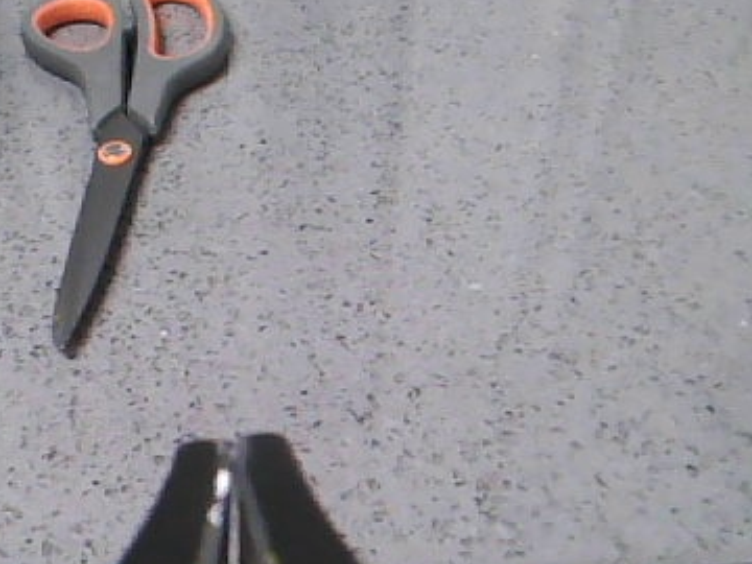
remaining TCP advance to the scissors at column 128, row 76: 10.6 inches
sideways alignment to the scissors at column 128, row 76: left by 1.3 inches
